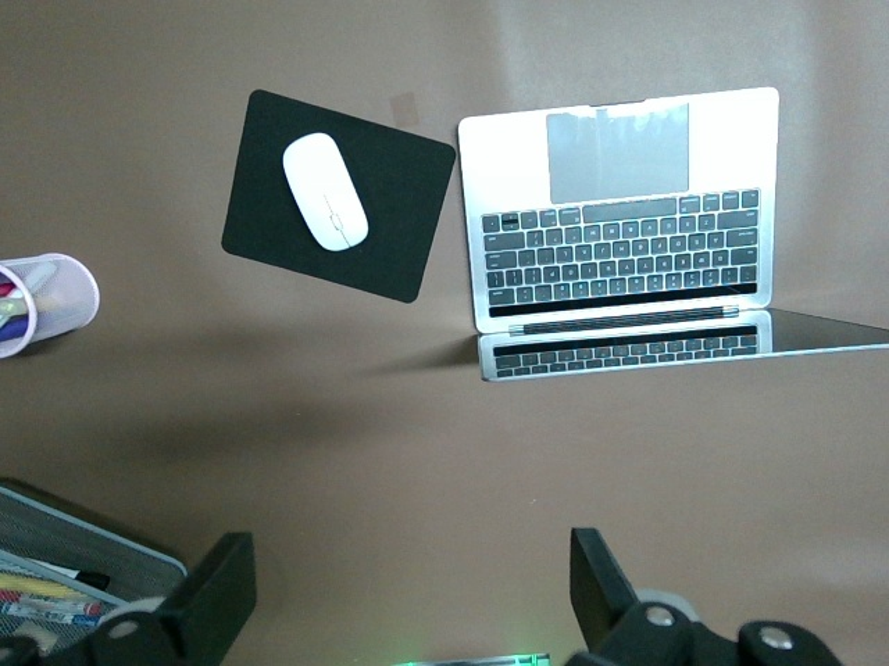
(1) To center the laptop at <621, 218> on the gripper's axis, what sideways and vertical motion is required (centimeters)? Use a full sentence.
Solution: To center the laptop at <621, 218> on the tool axis, the gripper moves 17.9cm to the right and 14.8cm up.
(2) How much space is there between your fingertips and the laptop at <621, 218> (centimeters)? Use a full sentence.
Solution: The gap from the gripper tips to the laptop at <621, 218> is around 44.3cm.
